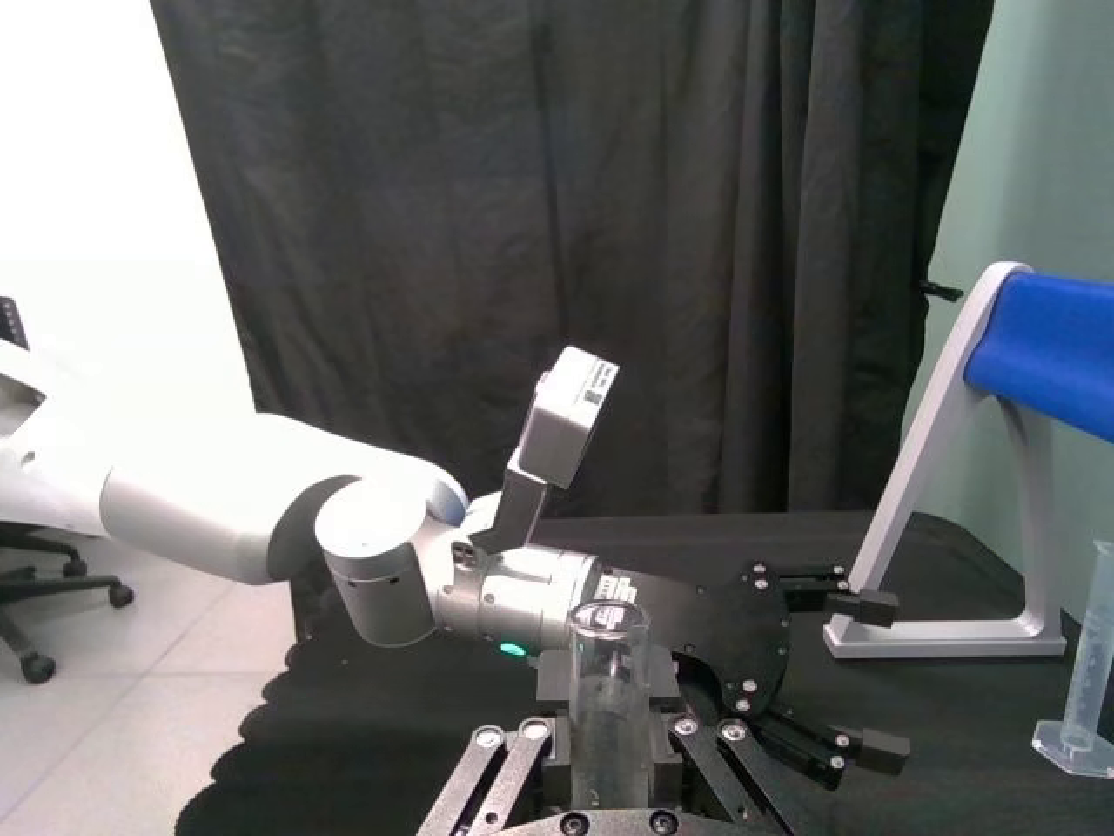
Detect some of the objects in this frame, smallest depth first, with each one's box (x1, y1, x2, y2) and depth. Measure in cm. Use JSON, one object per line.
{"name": "black curtain", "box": [153, 0, 992, 514], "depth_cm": 118.5}
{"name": "black office chair", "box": [0, 524, 134, 684], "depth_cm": 186.3}

